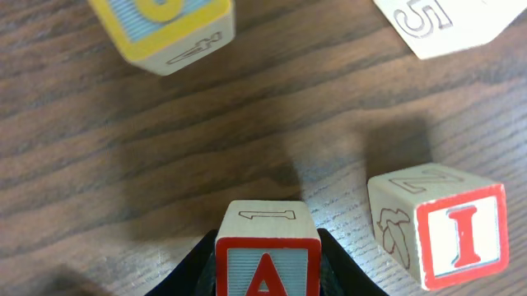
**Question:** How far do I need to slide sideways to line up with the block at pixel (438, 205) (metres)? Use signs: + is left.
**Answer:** -0.052

